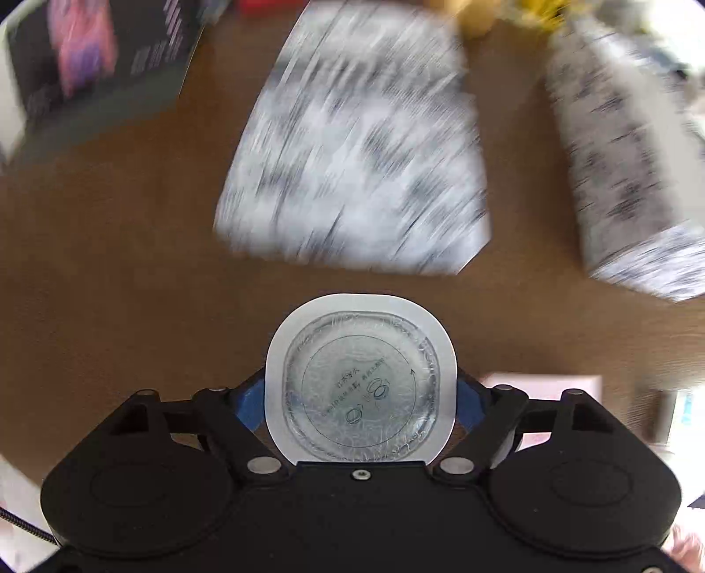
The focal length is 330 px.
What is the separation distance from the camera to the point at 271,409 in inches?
4.66

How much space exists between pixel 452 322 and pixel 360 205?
0.093 metres

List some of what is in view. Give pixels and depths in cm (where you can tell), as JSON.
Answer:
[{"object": "open box", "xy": [626, 168]}, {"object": "patterned lid", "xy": [353, 146], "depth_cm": 19.2}, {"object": "small white container", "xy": [360, 379], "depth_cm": 12.5}, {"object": "brown tabletop", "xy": [110, 265], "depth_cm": 19.7}]

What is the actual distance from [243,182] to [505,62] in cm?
31.7

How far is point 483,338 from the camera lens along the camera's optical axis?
204mm

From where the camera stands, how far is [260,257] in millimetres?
207

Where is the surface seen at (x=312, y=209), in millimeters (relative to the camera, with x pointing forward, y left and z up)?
(178, 27, 45)

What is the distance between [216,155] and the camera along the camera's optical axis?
0.743 ft

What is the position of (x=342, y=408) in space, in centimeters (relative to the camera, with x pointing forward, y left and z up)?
(12.3, 0.7, -4.6)

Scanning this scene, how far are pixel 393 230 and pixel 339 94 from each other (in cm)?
11.0

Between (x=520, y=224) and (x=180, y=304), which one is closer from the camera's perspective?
(x=180, y=304)

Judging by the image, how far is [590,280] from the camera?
0.221 metres

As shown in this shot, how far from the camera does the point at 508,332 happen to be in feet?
0.675

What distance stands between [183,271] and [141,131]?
0.539 feet

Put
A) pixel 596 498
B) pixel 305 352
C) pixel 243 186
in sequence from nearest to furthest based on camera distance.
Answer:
pixel 596 498 → pixel 305 352 → pixel 243 186

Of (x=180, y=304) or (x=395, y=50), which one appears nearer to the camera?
(x=180, y=304)

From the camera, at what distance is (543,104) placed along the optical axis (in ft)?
0.869

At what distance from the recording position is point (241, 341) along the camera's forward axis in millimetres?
192
